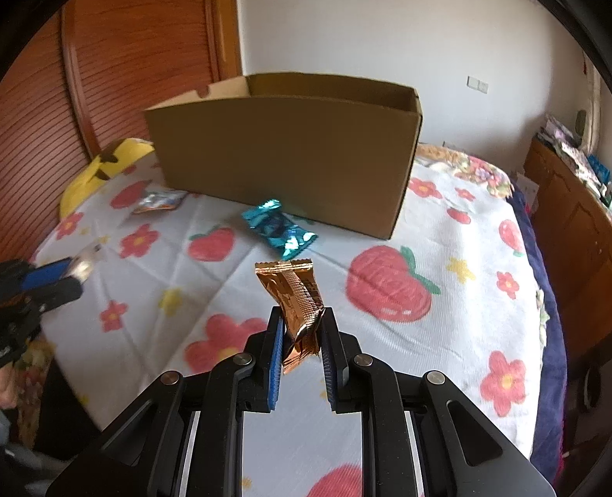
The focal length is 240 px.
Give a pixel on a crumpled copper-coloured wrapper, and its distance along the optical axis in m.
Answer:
(297, 302), 0.115 m

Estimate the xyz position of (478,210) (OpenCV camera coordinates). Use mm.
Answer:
(232, -52, 260)

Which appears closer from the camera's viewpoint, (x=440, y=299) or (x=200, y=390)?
(x=200, y=390)

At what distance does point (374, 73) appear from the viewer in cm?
138.1

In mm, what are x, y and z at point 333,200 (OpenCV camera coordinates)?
(25, -43, 209)

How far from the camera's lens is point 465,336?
0.148 m

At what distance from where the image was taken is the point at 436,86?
49.23 inches

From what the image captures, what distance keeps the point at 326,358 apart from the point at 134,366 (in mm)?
148

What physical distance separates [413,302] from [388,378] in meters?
0.121

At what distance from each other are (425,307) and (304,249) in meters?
0.112

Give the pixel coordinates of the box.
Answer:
(284,157)

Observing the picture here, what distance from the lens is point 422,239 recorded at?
22.0cm

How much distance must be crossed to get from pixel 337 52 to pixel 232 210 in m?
1.838

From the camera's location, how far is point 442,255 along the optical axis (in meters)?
0.206

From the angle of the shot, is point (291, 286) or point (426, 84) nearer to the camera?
point (291, 286)

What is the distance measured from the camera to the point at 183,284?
0.183 metres

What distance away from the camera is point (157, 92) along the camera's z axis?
0.643 metres

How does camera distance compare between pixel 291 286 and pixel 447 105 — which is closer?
pixel 291 286

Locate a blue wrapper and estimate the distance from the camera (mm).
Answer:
(277, 227), 208 mm

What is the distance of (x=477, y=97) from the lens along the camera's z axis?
1142 mm
